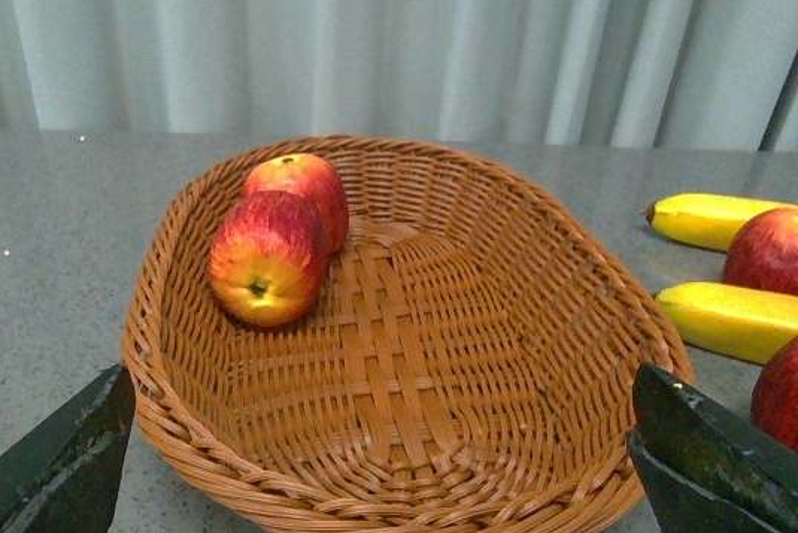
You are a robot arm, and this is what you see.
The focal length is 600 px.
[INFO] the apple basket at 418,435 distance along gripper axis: 4.5 in
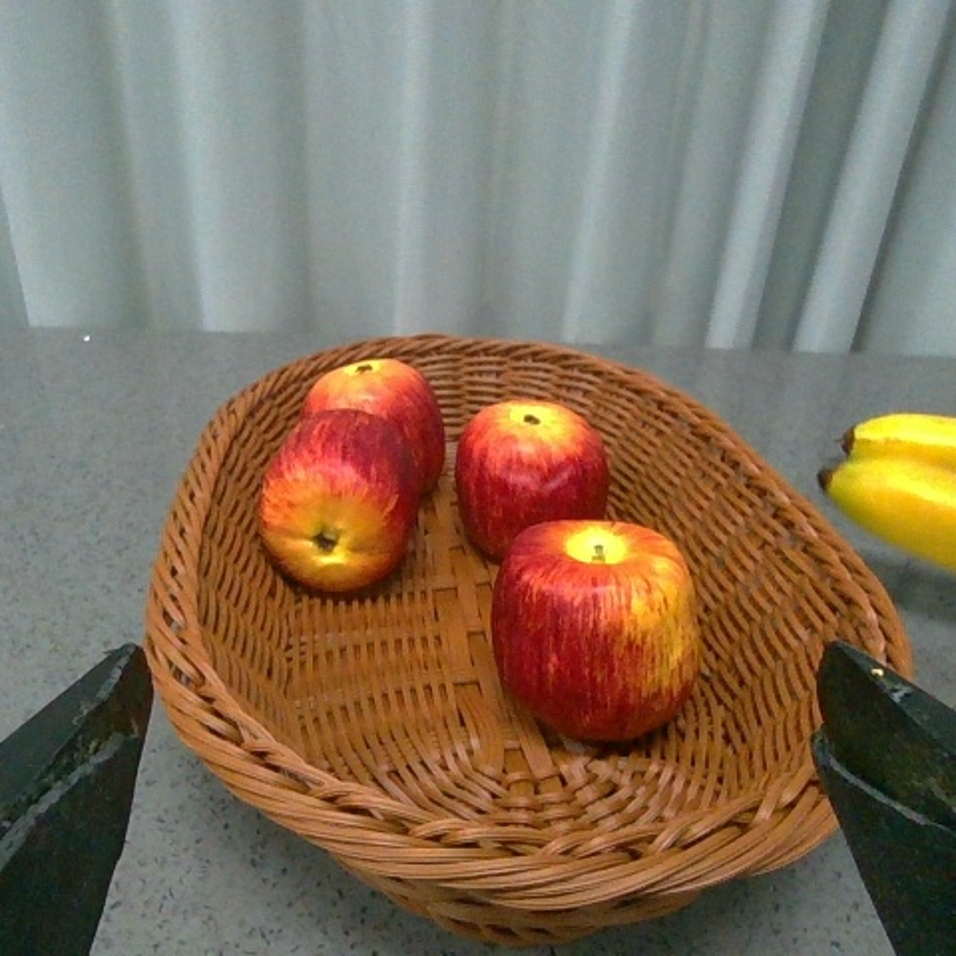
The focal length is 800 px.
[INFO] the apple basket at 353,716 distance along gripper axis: 4.9 in
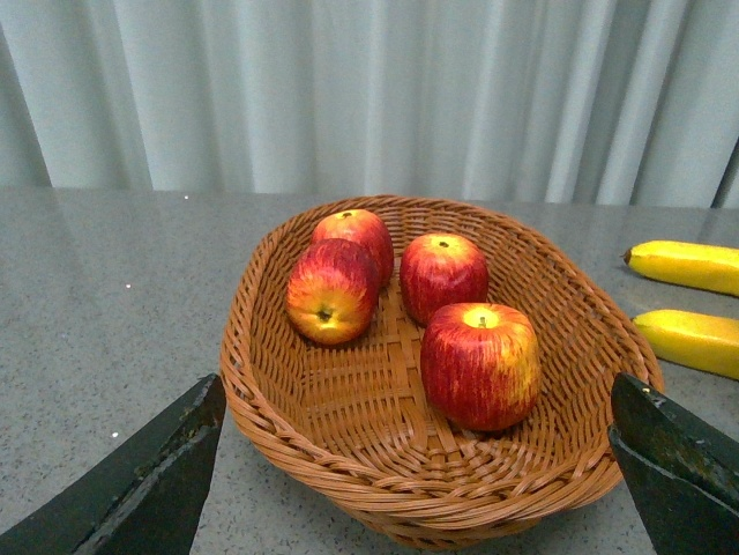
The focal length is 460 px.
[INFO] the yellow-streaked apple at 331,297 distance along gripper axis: 7.3 in
